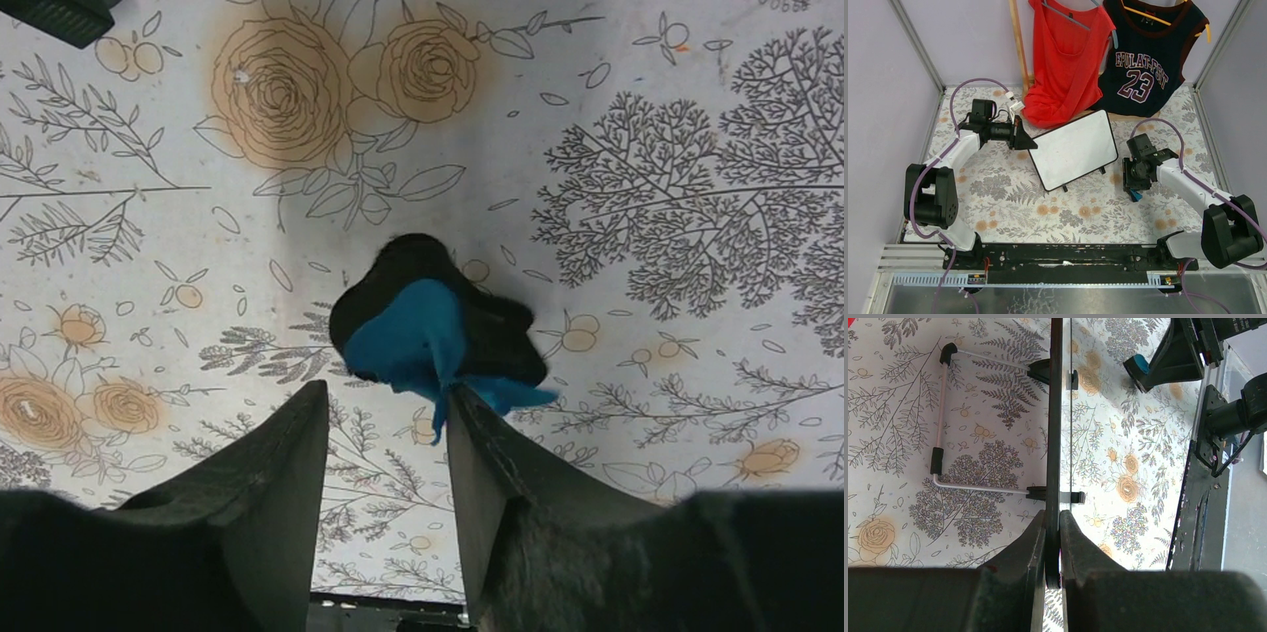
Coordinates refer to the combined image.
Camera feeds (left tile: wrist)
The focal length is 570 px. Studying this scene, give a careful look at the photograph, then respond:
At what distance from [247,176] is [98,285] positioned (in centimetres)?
7.1

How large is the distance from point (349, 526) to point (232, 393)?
84mm

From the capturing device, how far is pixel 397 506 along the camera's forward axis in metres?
0.242

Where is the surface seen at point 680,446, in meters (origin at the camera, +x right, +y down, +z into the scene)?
(0.096, 0.049, 0.217)

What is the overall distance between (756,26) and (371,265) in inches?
4.68

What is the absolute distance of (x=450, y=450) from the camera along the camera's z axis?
133 mm

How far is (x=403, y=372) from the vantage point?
0.148m

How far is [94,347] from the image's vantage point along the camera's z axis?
0.205m

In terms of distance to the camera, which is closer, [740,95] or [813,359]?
[740,95]

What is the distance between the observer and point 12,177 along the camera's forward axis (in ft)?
0.563

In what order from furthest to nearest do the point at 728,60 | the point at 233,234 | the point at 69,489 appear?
the point at 69,489
the point at 233,234
the point at 728,60

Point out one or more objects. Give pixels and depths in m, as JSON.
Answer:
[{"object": "eraser", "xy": [432, 329], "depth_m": 0.144}]

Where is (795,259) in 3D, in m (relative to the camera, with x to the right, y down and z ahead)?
(0.112, -0.017, 0.177)

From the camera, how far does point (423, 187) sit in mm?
169

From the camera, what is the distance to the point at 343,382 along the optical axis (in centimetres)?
20.9

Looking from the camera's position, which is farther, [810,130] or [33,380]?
[33,380]

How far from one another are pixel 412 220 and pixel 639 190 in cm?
6.5

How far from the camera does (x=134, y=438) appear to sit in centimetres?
22.9
